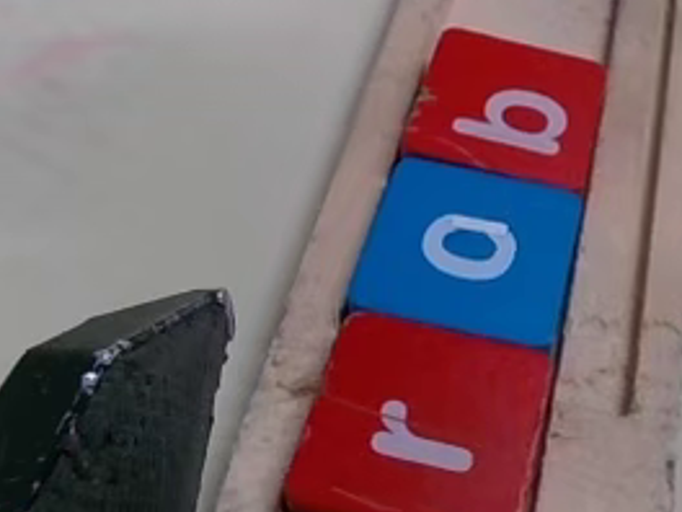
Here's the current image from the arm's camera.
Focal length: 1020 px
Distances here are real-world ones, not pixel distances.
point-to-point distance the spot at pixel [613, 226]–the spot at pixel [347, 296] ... 4.3 cm
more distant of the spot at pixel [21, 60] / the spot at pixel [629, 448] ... the spot at pixel [21, 60]
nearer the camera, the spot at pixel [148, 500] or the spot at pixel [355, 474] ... the spot at pixel [148, 500]
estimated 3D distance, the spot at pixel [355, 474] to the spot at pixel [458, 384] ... 1.9 cm
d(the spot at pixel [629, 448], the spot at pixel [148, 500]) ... 7.4 cm
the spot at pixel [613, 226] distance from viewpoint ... 15.6 cm
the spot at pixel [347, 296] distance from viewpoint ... 14.7 cm
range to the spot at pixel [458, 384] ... 13.7 cm
